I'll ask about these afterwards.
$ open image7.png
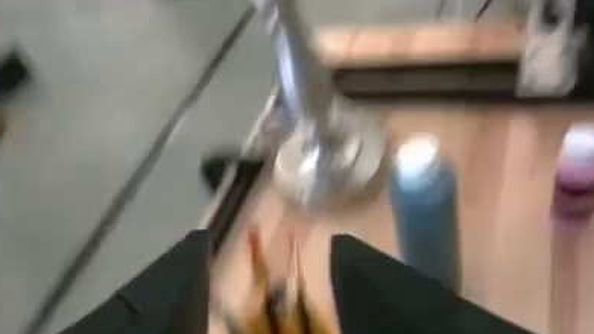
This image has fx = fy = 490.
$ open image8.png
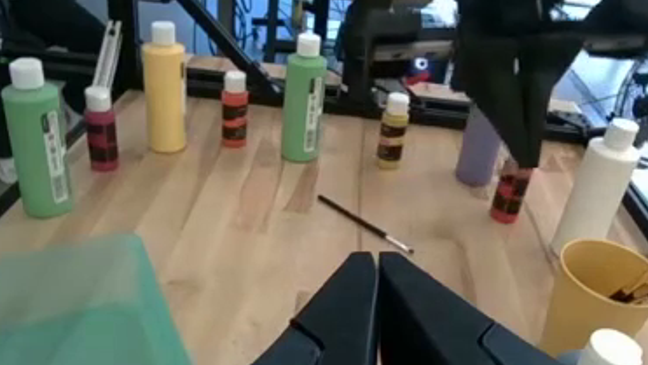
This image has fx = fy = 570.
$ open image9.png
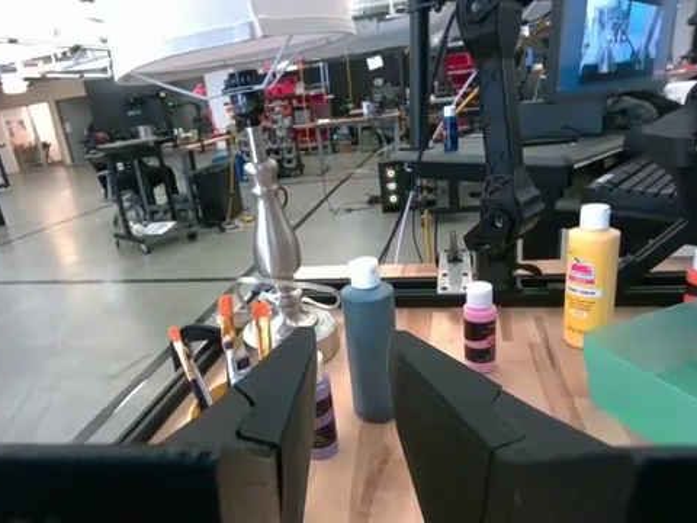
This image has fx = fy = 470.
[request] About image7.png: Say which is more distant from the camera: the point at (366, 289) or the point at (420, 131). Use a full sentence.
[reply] Comparing the point at (366, 289) with the point at (420, 131), the object at greater depth is the point at (420, 131).
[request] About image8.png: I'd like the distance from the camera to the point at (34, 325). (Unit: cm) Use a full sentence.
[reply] The camera sees the point at (34, 325) at a depth of 47 cm.
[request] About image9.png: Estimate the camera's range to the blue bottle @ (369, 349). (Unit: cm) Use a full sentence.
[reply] The depth of the blue bottle @ (369, 349) is 44 cm.
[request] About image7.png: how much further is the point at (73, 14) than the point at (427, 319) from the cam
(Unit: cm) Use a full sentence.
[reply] Compared with the point at (427, 319), the point at (73, 14) is farther from the lens by 343 cm.
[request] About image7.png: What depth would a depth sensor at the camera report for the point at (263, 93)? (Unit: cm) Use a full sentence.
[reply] The distance between the lens and the point at (263, 93) is 220 cm.
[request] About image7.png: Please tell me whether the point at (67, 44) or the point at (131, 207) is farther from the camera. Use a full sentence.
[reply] Checking the point at (67, 44) against the point at (131, 207), the farther from the camera turns out to be the point at (67, 44).
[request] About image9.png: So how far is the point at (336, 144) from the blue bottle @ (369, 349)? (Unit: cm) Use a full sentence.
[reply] The point at (336, 144) and the blue bottle @ (369, 349) sit about 570 cm from each other.
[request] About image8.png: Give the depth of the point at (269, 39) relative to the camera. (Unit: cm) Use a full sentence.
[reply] The point at (269, 39) lies at roughly 309 cm from the camera.
